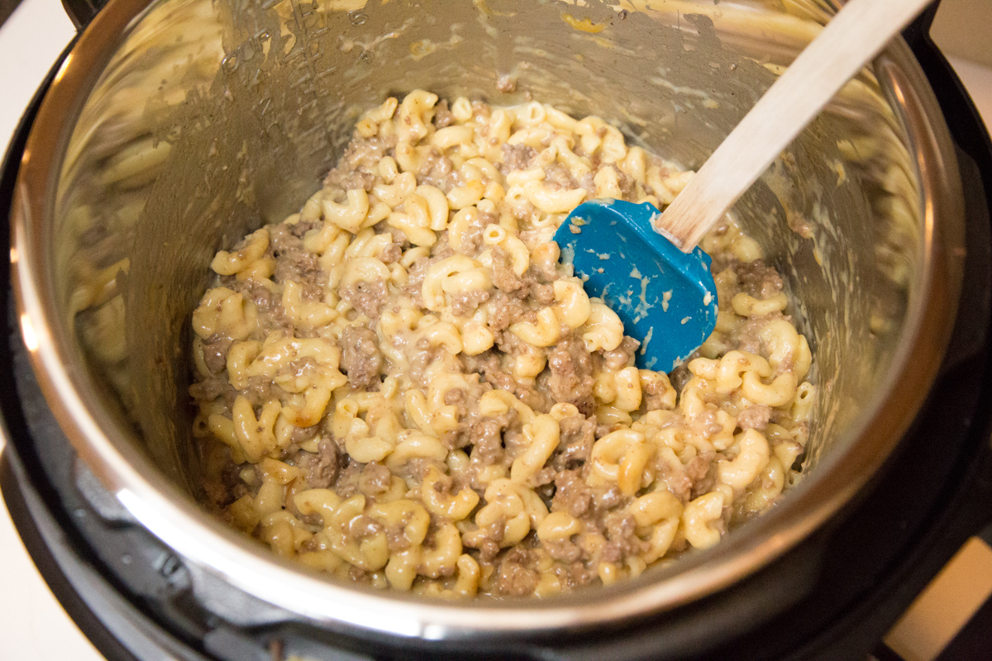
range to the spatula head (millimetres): 310
